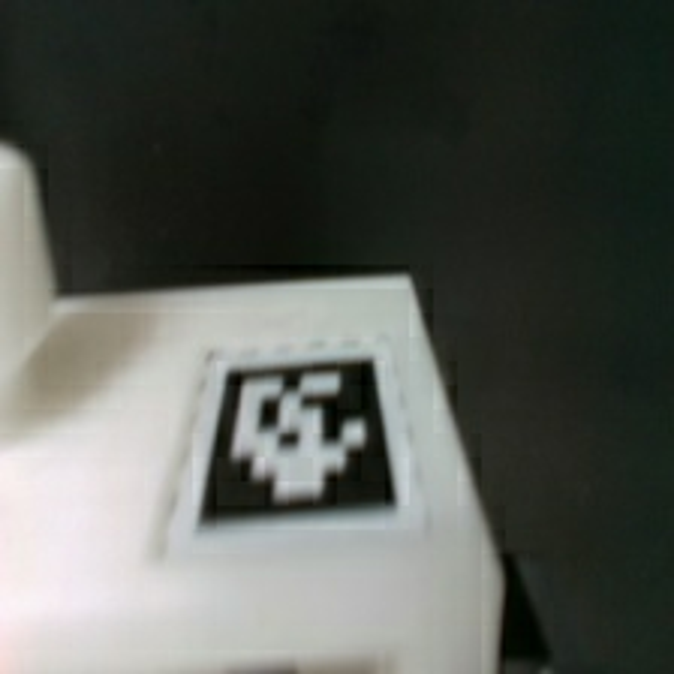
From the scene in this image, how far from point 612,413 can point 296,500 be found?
5.15 inches

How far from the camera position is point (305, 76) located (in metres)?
0.117

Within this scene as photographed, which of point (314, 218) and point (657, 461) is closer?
point (314, 218)

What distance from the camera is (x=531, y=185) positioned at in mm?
127

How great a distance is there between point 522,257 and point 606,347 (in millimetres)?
33

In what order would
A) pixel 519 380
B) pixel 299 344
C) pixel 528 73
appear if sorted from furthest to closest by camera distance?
pixel 519 380 > pixel 528 73 > pixel 299 344

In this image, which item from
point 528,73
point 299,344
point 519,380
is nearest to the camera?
point 299,344

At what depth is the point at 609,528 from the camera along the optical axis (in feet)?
0.518

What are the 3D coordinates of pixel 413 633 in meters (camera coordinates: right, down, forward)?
(0.006, 0.015, 0.043)

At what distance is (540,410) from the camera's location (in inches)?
5.72

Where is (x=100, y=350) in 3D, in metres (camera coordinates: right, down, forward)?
(-0.034, 0.002, 0.068)

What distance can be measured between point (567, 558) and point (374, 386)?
0.419ft

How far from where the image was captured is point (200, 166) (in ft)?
0.398

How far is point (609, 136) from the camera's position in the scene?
0.125 meters

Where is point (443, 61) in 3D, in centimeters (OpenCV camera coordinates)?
(2.5, -3.8, 11.8)

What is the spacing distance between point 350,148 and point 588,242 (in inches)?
2.67

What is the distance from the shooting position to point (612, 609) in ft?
0.548

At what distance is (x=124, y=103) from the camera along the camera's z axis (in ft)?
0.383

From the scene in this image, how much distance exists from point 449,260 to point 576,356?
4.3 cm

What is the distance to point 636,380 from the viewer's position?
14.4cm

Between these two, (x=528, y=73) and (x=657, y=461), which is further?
(x=657, y=461)

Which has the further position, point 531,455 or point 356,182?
point 531,455

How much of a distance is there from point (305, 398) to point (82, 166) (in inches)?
3.52
